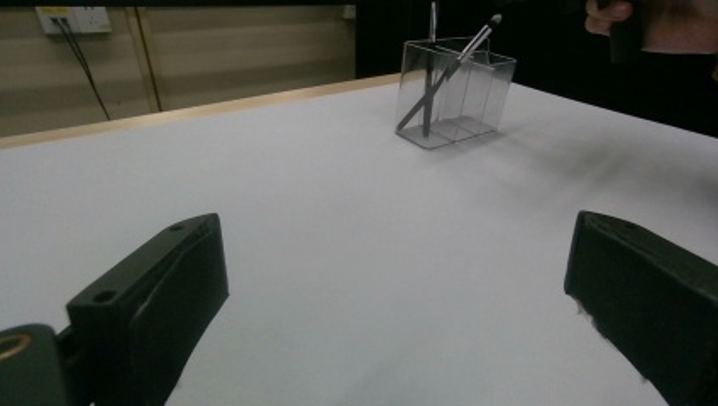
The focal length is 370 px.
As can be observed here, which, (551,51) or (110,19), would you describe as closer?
(551,51)

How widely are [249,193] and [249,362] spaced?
6.16 inches

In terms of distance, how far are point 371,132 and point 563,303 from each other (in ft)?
0.900

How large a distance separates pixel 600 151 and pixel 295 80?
4.913 feet

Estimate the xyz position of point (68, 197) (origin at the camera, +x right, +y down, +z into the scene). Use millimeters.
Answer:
(-227, -5, 284)

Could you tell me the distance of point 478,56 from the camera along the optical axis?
371 mm

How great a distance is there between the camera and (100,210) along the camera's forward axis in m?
0.272

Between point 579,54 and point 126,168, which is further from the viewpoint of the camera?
point 579,54

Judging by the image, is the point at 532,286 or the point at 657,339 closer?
the point at 657,339

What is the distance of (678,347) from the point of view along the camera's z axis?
0.067 m

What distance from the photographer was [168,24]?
4.231ft

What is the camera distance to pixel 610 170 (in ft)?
1.274

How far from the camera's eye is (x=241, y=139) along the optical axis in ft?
1.277

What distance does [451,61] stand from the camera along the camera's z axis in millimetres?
350

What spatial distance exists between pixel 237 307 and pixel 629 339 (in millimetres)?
183

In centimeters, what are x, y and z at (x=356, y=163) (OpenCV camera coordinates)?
(-0.3, -4.0, 36.3)

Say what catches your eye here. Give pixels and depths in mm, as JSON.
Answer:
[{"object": "organizer", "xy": [456, 93], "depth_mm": 377}]

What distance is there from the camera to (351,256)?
0.819 ft
